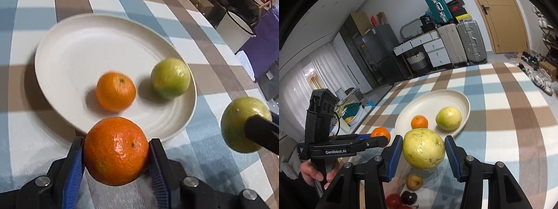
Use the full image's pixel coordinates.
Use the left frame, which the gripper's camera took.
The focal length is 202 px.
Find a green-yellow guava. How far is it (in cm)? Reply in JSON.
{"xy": [170, 78], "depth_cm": 21.8}
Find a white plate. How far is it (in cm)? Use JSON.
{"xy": [76, 50], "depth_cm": 25.0}
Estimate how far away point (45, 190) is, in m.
0.073
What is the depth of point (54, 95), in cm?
19.6
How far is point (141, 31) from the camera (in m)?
0.294
